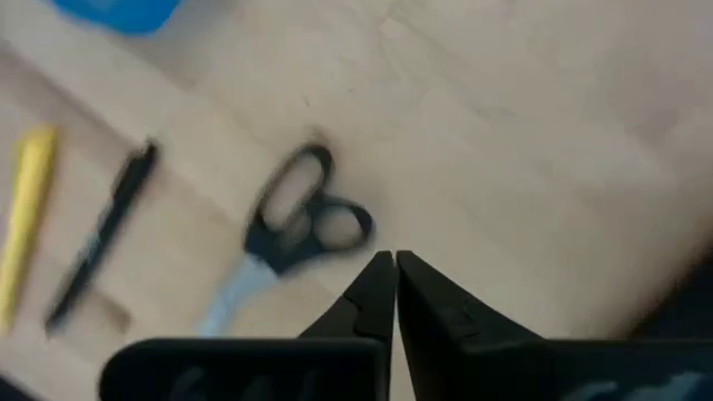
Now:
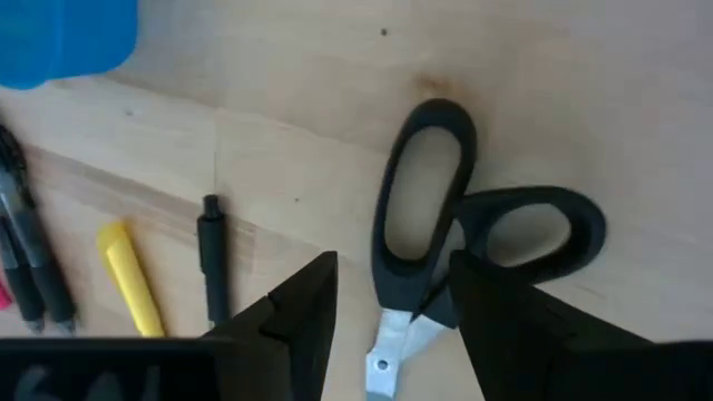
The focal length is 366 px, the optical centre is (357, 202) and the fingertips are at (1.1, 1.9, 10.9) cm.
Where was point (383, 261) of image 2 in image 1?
[260, 227]
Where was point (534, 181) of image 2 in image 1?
[350, 201]
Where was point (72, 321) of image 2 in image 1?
out of view
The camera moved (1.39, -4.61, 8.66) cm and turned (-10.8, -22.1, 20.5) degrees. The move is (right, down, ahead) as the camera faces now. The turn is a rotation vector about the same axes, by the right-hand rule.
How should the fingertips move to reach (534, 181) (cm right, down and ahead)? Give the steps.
In image 1: (350, 201)
Lens distortion: small
With the camera's turn undone = (350, 201) rotated by (10.8, 22.1, -20.5) degrees = (483, 105)
Shift in y = 105 - 181 = -76 px
Pixels from centre = 105 - 202 = -97 px
Depth = (focal length * move down - pixels from centre * move ahead) / shift = (366 * (-4.61) - (-97) * 8.66) / (-76) = (-1687.26 - (-840.02)) / (-76) = -847.24 / (-76) = 11.1 cm
Right of the camera = (x - centre x) * depth / focal length = (534 - 357) * 11.1 / 366 = 5.4 cm
Down from the camera = (y - centre y) * depth / focal length = (181 - 202) * 11.1 / 366 = -0.6 cm
From the fingertips = (right, down, depth) - fingertips = (5.4, -0.6, 11.1) - (1.1, 1.9, 10.9) = (4.3, -2.5, 0.2) cm
Between the fingers? no
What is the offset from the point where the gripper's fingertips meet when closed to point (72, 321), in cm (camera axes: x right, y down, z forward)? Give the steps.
In image 1: out of view, so can't triangulate
Estimated depth ≈ 22.3 cm
Right of the camera = (x - centre x) * depth / focal length = (72 - 357) * 22.3 / 366 = -17.4 cm
Down from the camera = (y - centre y) * depth / focal length = (321 - 202) * 22.3 / 366 = 7.3 cm
From the fingertips = (right, down, depth) - fingertips = (-17.4, 7.3, 22.3) - (1.1, 1.9, 10.9) = (-18.5, 5.4, 11.4) cm
Between the fingers? no
